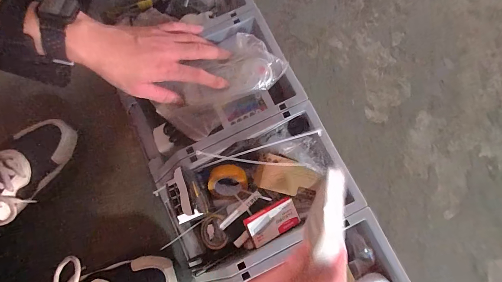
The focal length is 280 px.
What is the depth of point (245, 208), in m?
0.366
